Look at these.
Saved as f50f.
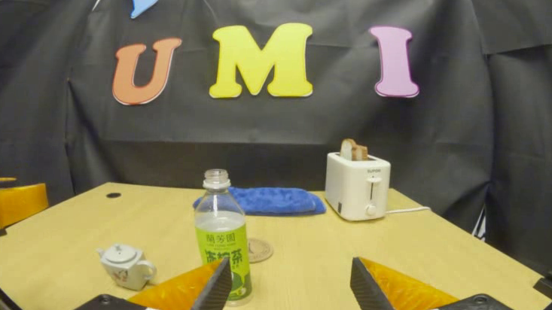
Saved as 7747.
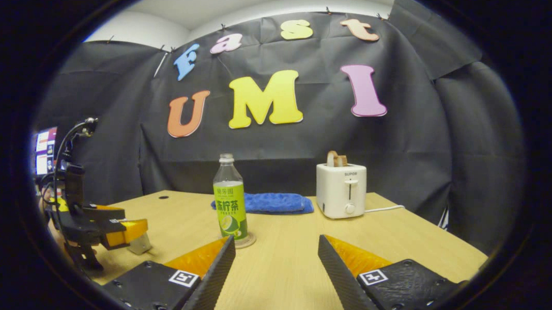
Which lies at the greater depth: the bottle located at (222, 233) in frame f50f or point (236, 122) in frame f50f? It's point (236, 122) in frame f50f.
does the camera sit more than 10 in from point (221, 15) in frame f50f yes
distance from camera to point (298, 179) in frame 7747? About 26.3 in from the camera.
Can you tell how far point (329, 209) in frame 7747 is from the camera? About 16.1 in from the camera.
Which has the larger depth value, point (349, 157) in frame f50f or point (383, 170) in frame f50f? It would be point (349, 157) in frame f50f.
